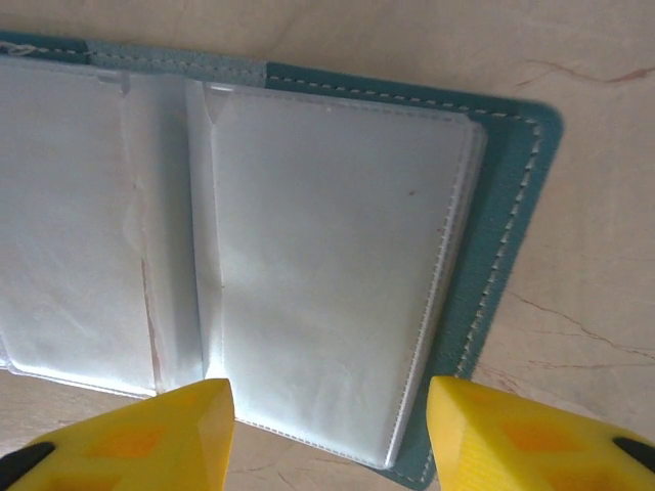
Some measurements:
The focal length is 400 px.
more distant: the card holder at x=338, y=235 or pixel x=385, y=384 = pixel x=385, y=384
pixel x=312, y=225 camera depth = 9.9 centimetres
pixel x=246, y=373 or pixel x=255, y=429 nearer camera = pixel x=246, y=373
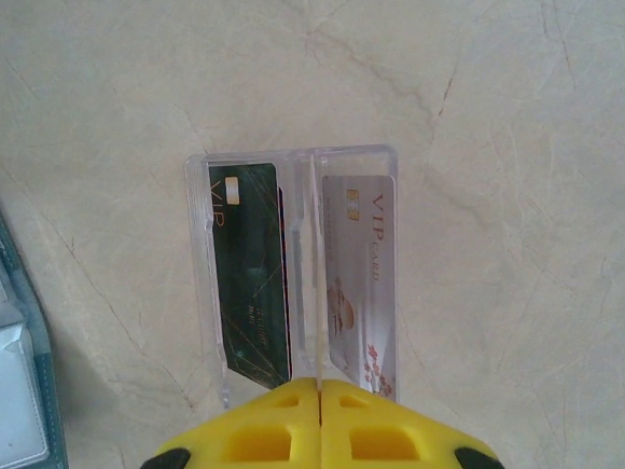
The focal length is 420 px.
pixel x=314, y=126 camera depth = 19.7 centimetres
